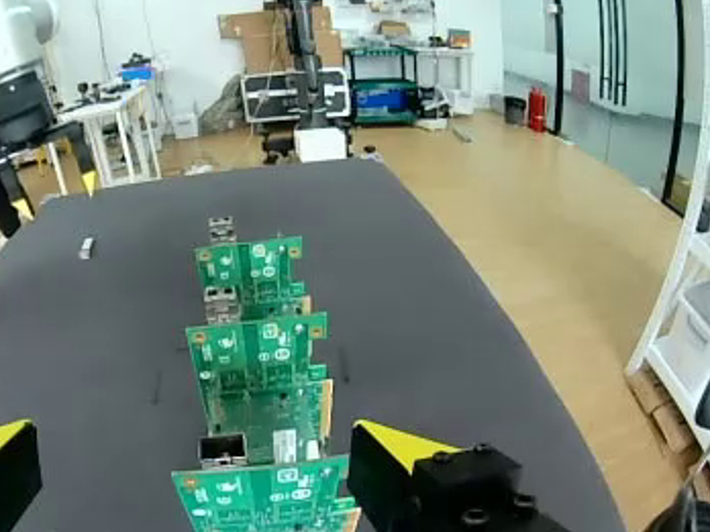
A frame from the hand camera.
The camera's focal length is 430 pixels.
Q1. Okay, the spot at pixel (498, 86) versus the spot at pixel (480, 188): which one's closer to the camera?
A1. spot at pixel (480, 188)

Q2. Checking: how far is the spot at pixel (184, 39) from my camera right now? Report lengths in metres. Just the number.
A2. 3.37

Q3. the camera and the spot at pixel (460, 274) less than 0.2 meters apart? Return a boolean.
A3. false

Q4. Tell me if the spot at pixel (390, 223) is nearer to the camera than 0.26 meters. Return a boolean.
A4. false

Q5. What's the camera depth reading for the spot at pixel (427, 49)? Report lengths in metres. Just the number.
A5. 3.97

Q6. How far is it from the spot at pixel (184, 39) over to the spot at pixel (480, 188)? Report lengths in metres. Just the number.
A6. 2.87

